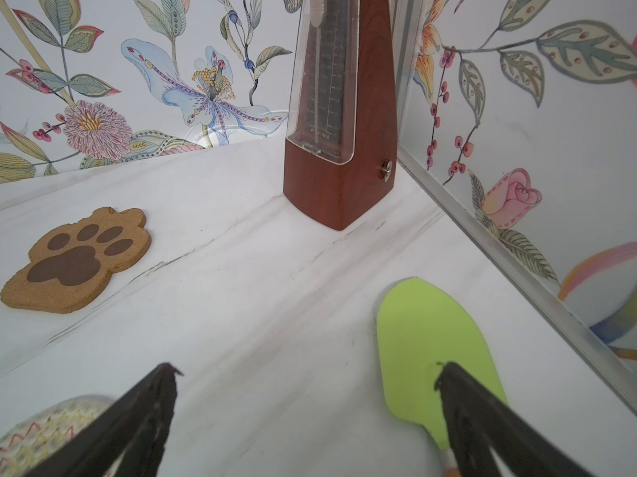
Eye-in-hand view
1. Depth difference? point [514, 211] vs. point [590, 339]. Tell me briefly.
I'd say 4.8 centimeters.
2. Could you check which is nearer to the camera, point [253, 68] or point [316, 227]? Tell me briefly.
That's point [316, 227].
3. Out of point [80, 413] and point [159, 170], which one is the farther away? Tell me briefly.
That would be point [159, 170].
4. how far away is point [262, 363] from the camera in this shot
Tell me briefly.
Roughly 18.5 centimeters from the viewpoint.
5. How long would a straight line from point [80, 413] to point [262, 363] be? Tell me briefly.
About 11.0 centimeters, straight-line.
